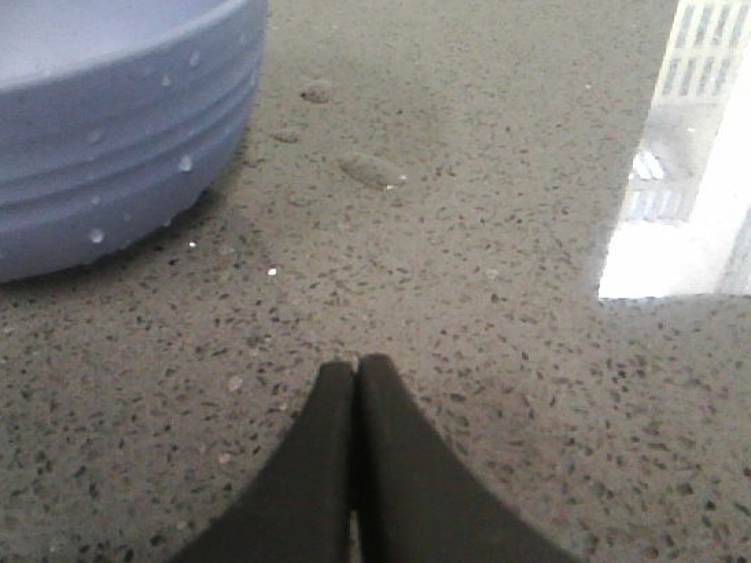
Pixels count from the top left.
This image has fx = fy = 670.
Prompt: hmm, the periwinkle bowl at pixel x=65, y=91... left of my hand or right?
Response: Left.

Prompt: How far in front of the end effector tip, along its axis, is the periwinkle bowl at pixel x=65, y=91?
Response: 27 mm.

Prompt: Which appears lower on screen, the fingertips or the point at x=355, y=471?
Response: The point at x=355, y=471.

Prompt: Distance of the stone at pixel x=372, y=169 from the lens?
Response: 234 mm.

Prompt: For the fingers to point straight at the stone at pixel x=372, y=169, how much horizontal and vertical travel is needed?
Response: Right: 6 mm, up: 7 mm.

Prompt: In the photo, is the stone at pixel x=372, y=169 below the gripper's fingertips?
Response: No.

